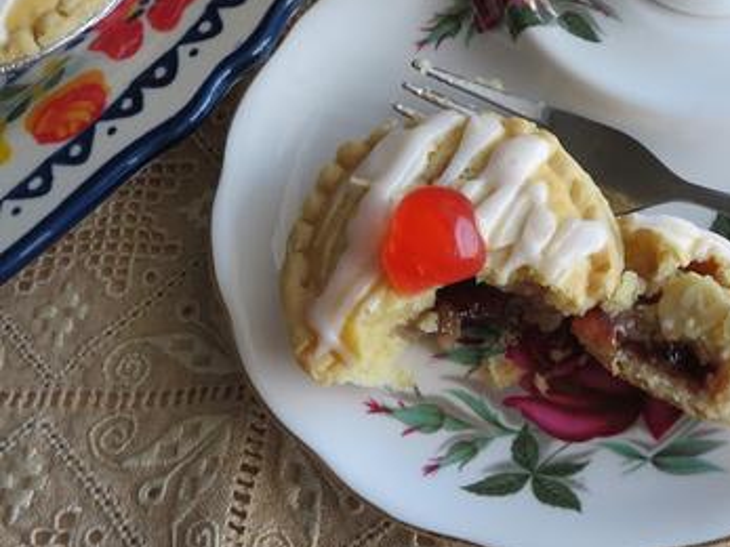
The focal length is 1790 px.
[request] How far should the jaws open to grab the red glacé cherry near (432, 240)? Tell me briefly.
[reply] My estimate is 0.021 metres.
